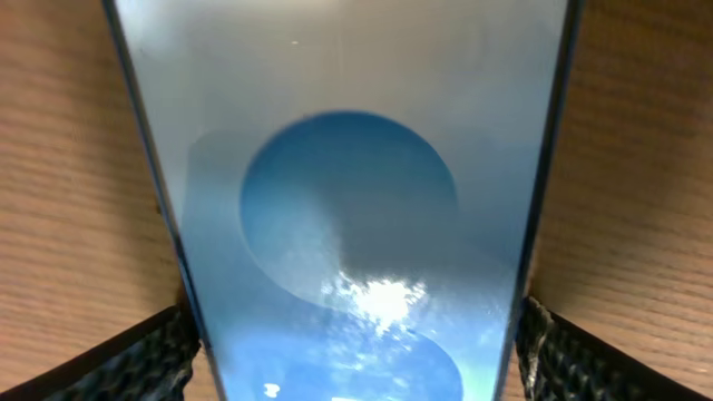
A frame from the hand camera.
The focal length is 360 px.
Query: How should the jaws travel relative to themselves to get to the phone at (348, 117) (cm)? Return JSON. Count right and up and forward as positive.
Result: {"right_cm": -0.1, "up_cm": 5.6, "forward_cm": -0.2}
